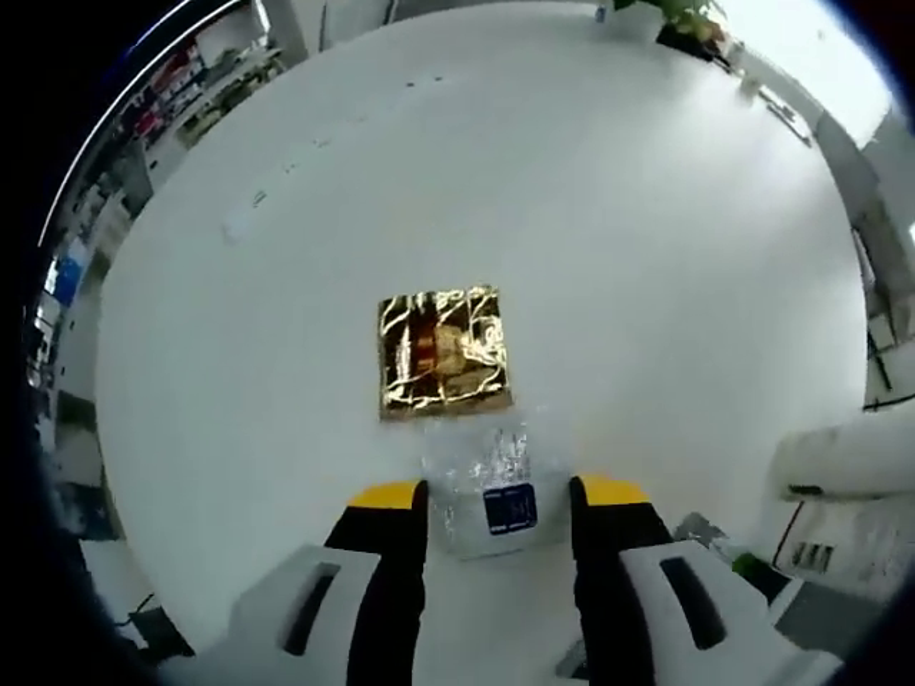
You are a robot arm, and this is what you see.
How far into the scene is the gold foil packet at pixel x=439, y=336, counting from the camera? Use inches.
5.8
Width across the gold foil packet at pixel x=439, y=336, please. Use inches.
2.5
